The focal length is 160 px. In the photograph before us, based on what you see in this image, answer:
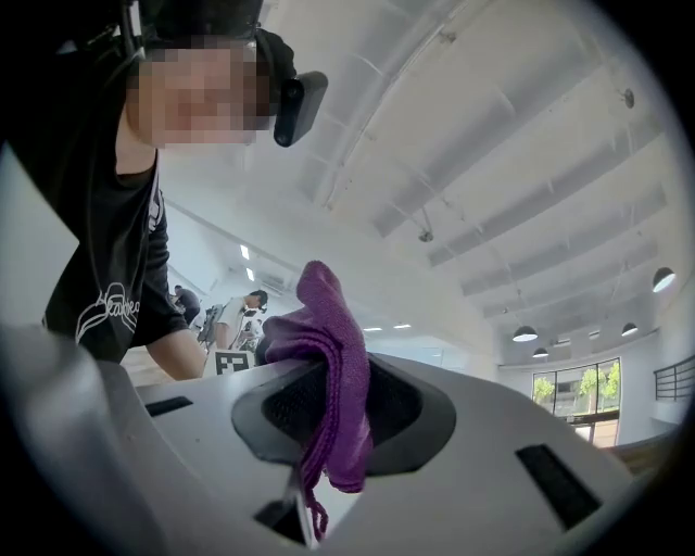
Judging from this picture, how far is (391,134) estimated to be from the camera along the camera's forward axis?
1713 mm

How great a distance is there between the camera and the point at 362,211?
296.0cm

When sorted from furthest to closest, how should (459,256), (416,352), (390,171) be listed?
(416,352) → (459,256) → (390,171)

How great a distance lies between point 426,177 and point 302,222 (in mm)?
2153

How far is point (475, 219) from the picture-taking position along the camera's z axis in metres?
2.473

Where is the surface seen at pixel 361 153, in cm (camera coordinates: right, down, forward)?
(19.1, -158.6, 187.9)

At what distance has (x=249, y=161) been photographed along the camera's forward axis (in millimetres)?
2313

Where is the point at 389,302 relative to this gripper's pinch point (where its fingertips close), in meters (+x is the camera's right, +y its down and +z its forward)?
(0.849, 0.524, 3.031)

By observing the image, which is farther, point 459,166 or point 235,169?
point 235,169

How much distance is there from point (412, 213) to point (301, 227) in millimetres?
1913

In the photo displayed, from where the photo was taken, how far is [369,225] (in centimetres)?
324.9

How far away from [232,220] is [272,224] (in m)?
0.669

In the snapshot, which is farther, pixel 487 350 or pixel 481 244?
pixel 487 350

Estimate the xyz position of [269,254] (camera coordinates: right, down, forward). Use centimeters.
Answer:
(-121.6, -29.5, 244.0)

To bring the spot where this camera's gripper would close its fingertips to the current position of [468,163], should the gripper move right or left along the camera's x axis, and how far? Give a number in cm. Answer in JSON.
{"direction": "right", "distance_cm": 167.7}

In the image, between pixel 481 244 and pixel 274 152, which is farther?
pixel 481 244

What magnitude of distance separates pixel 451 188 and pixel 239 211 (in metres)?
3.486

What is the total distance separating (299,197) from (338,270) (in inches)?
61.84

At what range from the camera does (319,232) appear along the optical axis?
2.848 m

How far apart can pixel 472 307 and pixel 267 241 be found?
5.692 m

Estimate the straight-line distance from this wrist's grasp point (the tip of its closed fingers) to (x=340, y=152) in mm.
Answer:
2520

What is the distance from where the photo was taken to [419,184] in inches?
87.74

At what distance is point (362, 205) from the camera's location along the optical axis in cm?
284.5

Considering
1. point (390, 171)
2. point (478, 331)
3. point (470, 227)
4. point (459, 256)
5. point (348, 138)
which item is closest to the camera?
point (348, 138)

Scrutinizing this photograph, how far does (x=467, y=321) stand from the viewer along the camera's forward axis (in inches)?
158.45

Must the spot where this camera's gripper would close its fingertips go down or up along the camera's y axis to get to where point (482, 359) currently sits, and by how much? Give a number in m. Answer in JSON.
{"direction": "down", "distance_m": 2.915}

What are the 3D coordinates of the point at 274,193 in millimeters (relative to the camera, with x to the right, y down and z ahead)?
(-1322, -1451, 2672)
